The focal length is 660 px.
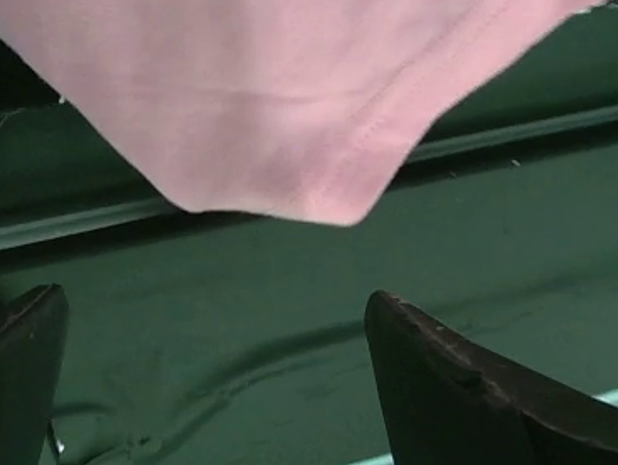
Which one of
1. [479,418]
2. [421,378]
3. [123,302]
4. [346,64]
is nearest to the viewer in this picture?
[479,418]

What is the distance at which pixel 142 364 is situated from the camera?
198mm

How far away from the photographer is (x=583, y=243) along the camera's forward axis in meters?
0.234

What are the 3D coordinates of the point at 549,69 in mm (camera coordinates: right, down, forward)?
(68, -47, 197)

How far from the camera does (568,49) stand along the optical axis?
0.194 metres

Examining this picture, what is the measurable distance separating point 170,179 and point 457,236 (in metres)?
0.096

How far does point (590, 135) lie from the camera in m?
0.214

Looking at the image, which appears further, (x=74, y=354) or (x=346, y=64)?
(x=74, y=354)

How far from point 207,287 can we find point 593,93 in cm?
13.1

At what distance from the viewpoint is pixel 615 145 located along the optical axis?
217mm

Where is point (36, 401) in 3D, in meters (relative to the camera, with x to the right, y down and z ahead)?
(-0.054, 0.034, 0.124)

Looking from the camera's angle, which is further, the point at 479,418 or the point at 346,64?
the point at 346,64

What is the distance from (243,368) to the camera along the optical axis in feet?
0.693

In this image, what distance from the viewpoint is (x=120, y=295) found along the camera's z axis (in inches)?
7.23

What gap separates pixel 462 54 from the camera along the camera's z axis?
6.87 inches

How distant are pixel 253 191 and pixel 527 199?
9.5cm

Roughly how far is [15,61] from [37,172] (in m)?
0.033

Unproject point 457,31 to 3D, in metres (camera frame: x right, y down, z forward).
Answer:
(0.037, -0.051, 0.170)

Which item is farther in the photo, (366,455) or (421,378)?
(366,455)

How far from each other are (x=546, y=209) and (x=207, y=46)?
5.02 inches

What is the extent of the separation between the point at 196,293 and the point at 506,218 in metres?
0.101

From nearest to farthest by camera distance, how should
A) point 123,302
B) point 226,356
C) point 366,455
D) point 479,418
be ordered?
point 479,418 → point 123,302 → point 226,356 → point 366,455

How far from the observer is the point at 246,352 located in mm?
209
